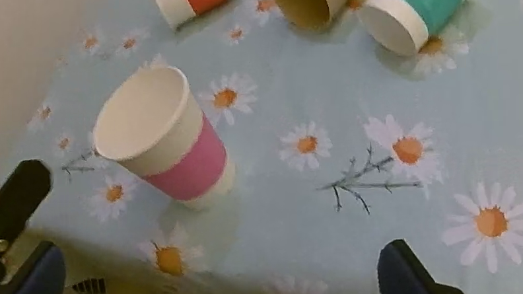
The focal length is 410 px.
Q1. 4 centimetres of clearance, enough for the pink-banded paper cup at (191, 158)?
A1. No

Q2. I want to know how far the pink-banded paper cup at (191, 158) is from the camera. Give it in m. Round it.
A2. 0.26

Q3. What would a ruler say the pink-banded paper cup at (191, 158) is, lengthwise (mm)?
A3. 104

